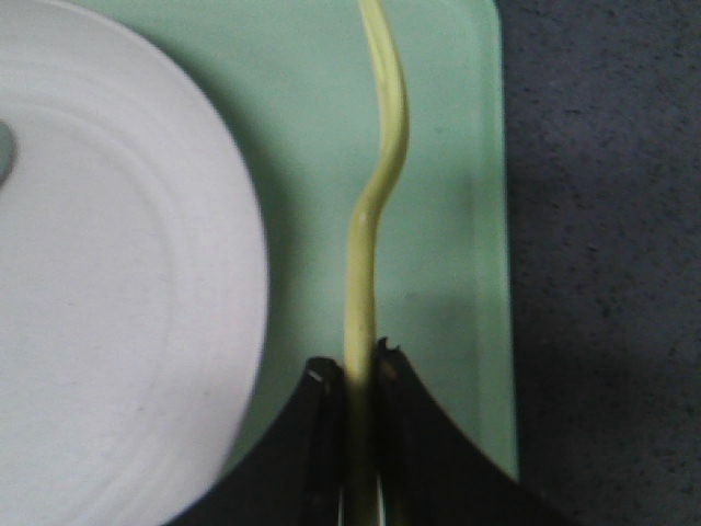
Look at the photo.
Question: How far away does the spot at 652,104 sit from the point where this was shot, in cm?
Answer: 21.7 centimeters.

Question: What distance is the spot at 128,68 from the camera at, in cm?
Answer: 19.5 centimeters.

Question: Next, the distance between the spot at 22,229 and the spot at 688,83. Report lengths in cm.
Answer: 26.4 centimeters.

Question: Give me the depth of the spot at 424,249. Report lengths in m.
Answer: 0.201 meters.

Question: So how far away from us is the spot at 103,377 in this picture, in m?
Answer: 0.190 meters.

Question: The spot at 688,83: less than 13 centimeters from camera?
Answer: No.

